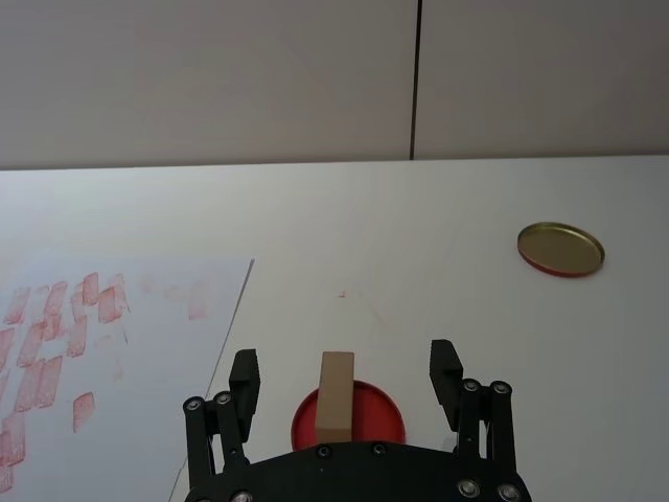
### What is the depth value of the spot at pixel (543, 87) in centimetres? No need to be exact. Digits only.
40

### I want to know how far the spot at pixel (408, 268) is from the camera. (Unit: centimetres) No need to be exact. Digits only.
34

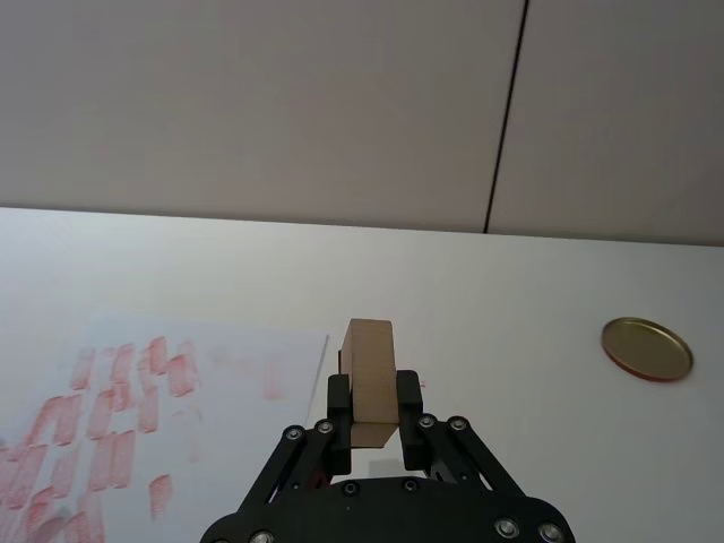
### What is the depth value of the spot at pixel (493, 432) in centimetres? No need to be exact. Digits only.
30

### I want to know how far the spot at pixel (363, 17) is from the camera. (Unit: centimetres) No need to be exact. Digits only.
37

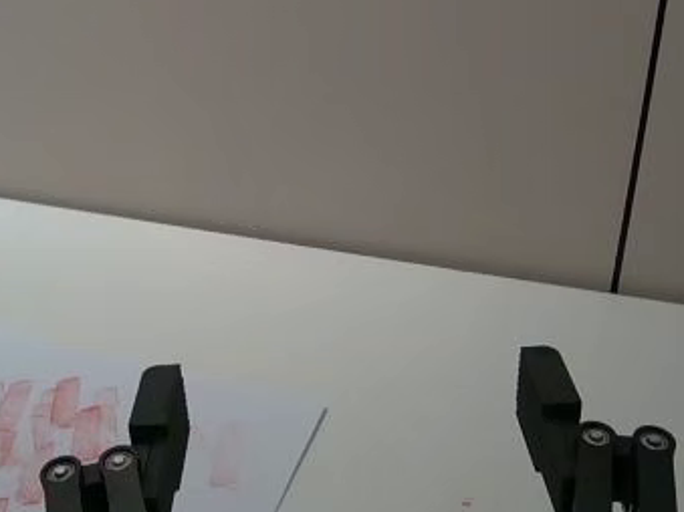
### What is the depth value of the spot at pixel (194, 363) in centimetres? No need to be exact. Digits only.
45

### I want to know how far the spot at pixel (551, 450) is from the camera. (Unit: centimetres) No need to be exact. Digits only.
15

